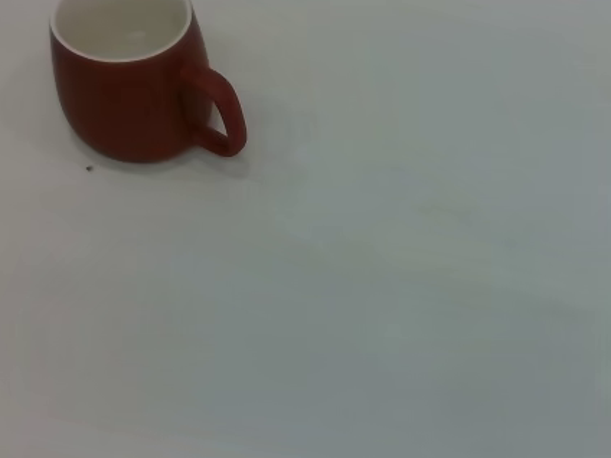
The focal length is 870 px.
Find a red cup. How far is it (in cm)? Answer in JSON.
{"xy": [137, 88], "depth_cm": 52.2}
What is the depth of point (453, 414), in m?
0.512
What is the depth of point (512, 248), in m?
0.575
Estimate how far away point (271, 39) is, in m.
0.652
